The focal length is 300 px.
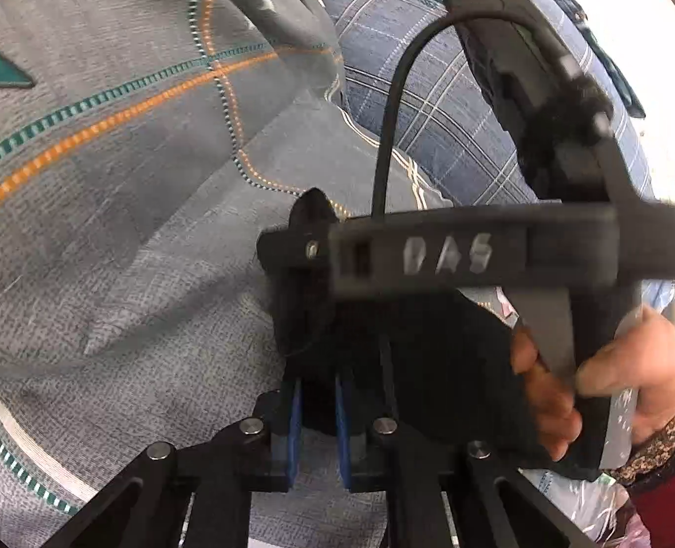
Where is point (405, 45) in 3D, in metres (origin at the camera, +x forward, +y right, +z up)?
(0.323, 0.099, 0.311)

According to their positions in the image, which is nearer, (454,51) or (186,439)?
(186,439)

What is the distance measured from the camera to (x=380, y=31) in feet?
1.033

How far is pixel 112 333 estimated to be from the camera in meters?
0.081

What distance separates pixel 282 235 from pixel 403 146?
34.9 cm

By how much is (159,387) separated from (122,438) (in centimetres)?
2.4

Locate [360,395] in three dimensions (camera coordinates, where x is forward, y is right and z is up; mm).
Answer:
(95, 8, -40)

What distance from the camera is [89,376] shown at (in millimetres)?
72

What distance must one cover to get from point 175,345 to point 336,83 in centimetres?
33.2

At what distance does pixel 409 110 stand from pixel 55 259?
0.425 m

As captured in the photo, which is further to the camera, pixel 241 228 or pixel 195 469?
pixel 241 228

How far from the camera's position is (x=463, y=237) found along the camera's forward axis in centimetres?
7.3

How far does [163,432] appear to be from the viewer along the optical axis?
0.267 feet

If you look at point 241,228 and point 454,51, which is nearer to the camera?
point 241,228

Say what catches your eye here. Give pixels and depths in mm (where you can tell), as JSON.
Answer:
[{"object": "blue plaid pillow", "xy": [458, 103], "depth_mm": 361}, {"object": "grey bedspread", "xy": [123, 232], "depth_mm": 93}, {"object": "black pants", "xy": [433, 365]}]

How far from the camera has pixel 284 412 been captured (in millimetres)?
86

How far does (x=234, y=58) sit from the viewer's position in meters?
0.145

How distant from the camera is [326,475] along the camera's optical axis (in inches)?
4.24
